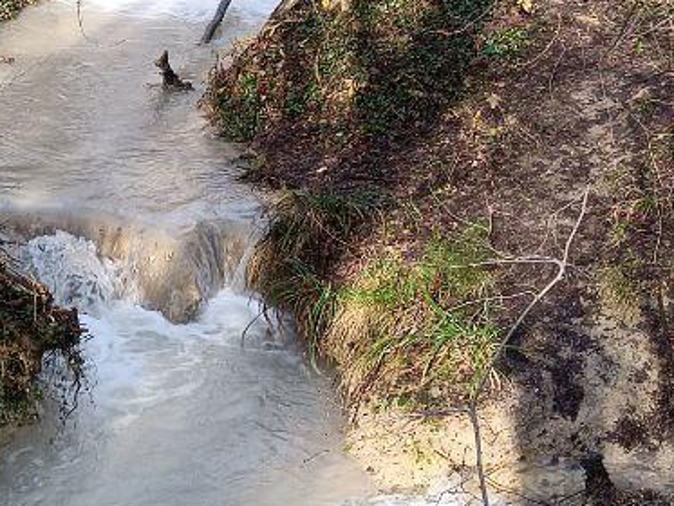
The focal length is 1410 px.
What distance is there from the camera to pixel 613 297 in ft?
38.3

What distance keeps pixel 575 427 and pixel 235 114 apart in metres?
5.58

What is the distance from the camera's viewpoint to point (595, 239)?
40.2ft

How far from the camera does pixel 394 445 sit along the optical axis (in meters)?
10.9

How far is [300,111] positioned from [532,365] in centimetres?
457

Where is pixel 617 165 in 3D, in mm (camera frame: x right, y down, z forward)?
(2363, -760, 13034)

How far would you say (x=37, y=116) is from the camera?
1497cm

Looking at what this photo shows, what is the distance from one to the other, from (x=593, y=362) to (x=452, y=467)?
140 cm

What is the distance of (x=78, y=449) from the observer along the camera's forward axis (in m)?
10.8

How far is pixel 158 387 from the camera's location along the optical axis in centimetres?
1161

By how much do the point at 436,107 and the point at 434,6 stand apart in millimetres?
1411

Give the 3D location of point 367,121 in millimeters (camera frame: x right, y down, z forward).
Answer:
(271, -1299, 14346)

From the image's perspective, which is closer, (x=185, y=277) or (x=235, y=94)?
(x=185, y=277)

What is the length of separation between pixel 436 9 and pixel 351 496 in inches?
255

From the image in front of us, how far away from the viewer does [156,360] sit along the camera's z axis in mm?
11924

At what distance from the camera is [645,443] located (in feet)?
35.4

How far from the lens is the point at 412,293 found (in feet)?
37.8

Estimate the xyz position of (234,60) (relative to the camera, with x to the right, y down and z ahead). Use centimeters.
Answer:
(-114, -213, 1566)

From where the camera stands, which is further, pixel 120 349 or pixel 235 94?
pixel 235 94

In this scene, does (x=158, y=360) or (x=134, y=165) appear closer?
(x=158, y=360)

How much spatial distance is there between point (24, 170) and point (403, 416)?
190 inches
